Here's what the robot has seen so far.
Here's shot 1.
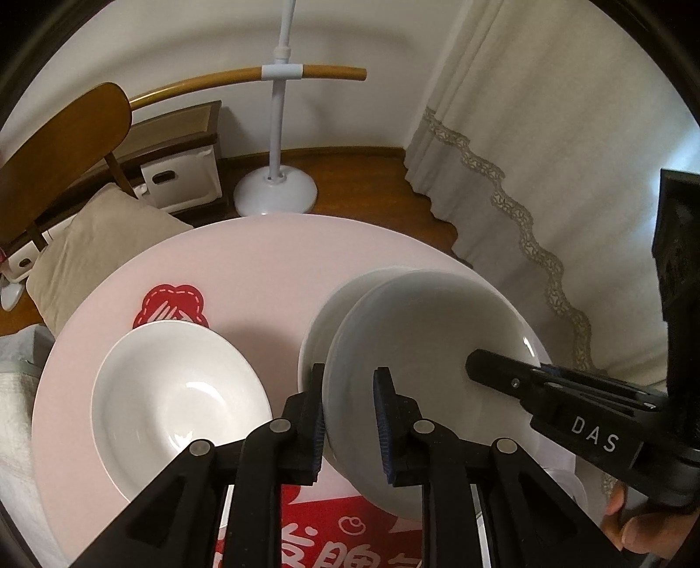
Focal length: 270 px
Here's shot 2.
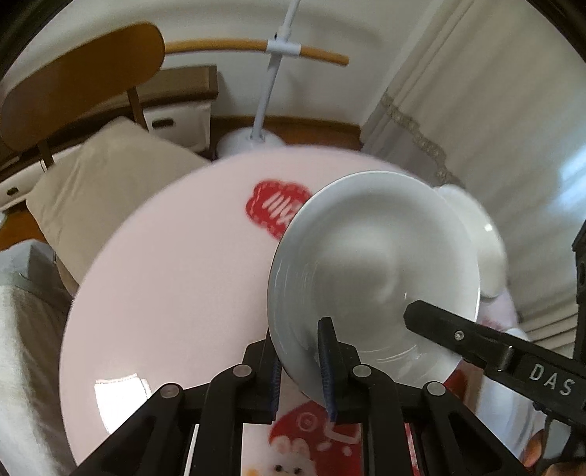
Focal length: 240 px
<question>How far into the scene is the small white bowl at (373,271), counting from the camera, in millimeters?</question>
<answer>It's 153mm away.</answer>
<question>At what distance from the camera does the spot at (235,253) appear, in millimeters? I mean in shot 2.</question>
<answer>Somewhere near 216mm.</answer>
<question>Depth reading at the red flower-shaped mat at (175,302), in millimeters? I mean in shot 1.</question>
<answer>Roughly 208mm from the viewpoint.</answer>
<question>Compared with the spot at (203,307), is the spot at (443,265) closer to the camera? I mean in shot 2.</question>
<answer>yes</answer>
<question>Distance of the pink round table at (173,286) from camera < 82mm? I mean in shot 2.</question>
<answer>no</answer>
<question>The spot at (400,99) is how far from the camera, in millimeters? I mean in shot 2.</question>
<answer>It's roughly 1111mm from the lens.</answer>
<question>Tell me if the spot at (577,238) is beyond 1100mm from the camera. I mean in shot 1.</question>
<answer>no</answer>
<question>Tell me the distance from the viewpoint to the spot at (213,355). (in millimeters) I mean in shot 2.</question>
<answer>158mm.</answer>
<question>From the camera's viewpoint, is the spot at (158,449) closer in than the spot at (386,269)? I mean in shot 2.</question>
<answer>yes</answer>
